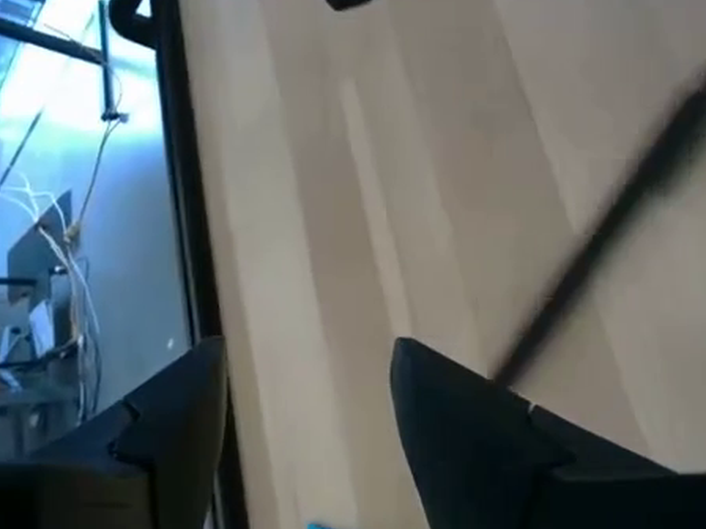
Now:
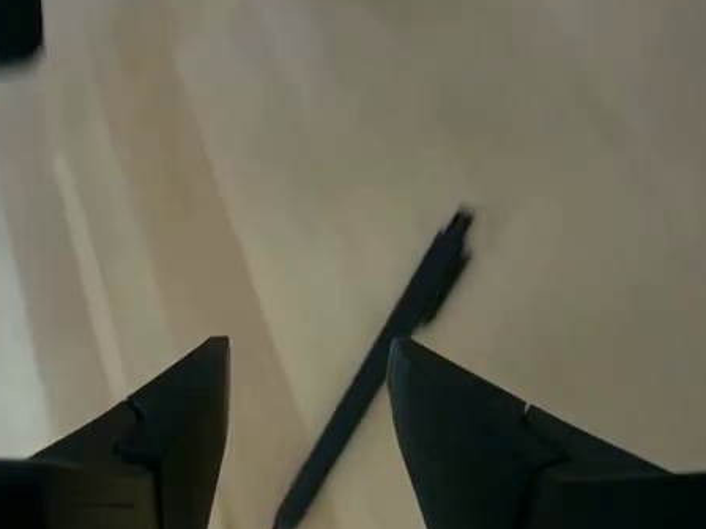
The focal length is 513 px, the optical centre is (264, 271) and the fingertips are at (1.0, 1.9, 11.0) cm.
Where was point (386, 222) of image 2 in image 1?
out of view
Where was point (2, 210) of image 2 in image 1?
[285, 141]
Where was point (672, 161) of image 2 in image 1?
out of view
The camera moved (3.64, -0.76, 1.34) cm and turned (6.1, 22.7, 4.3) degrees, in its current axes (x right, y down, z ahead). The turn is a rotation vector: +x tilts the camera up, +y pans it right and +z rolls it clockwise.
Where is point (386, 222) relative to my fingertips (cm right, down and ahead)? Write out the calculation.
Match in image 1: out of view, so can't triangulate
Estimated depth ≈ 19.4 cm
Right of the camera = (x - centre x) · depth / focal length = (386 - 264) · 19.4 / 513 = 4.6 cm
Down from the camera = (y - centre y) · depth / focal length = (222 - 271) · 19.4 / 513 = -1.9 cm
From the fingertips = (right, down, depth) - fingertips = (4.6, -1.9, 19.4) - (1.0, 1.9, 11.0) = (3.6, -3.8, 8.4) cm
If I closed now, would that point be between the fingertips? no
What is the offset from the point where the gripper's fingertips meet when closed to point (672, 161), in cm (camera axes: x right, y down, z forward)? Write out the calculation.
Match in image 1: out of view, so can't triangulate
Estimated depth ≈ 15.3 cm
Right of the camera = (x - centre x) · depth / focal length = (672 - 264) · 15.3 / 513 = 12.2 cm
Down from the camera = (y - centre y) · depth / focal length = (161 - 271) · 15.3 / 513 = -3.3 cm
From the fingertips = (right, down, depth) - fingertips = (12.2, -3.3, 15.3) - (1.0, 1.9, 11.0) = (11.2, -5.2, 4.3) cm
If I closed now, would that point be between the fingertips? no
